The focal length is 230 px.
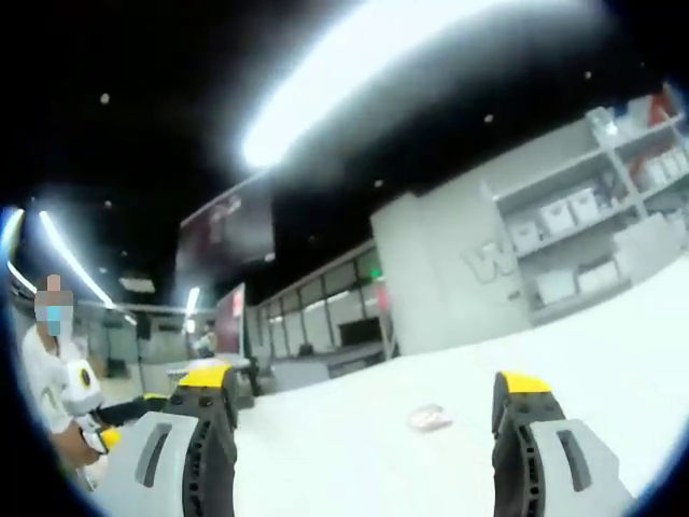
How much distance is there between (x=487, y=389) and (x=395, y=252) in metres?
2.91

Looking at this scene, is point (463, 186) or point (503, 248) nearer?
point (503, 248)

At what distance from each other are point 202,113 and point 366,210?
9.251 feet

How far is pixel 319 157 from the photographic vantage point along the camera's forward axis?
2.48 metres

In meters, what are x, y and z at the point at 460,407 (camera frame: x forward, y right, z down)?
(0.316, 0.172, 0.239)

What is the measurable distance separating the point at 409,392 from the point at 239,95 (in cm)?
231.5

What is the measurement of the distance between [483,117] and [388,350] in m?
3.24

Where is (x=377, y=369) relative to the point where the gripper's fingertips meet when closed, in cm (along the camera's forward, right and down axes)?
(78.5, 6.0, 37.6)

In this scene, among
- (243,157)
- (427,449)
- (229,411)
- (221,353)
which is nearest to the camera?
(229,411)

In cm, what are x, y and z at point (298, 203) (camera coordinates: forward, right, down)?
(318.2, -91.1, -97.8)

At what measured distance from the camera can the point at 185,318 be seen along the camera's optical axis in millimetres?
4102

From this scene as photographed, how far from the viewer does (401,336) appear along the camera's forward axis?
2950mm

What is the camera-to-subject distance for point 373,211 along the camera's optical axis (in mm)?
3597

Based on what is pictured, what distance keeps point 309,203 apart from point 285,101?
2.01m

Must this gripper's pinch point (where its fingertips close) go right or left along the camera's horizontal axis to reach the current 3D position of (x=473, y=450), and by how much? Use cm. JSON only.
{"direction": "right", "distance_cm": 11.7}

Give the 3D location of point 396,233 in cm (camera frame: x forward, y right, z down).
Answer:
(325.3, 52.3, -52.4)

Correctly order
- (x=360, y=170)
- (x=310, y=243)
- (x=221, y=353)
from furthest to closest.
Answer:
1. (x=310, y=243)
2. (x=360, y=170)
3. (x=221, y=353)

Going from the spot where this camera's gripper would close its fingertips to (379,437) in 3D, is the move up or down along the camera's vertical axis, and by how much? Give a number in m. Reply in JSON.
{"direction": "down", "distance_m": 0.202}

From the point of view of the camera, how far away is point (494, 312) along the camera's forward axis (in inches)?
92.95

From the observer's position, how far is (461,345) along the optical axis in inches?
99.88

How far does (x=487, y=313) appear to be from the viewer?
7.947 ft

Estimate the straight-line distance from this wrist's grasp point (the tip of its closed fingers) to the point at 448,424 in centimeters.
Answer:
25.3

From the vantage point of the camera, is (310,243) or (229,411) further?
(310,243)

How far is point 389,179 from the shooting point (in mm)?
3030

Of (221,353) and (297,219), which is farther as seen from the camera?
(297,219)

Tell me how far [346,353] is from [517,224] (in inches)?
98.14

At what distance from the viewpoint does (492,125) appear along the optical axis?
212.1cm
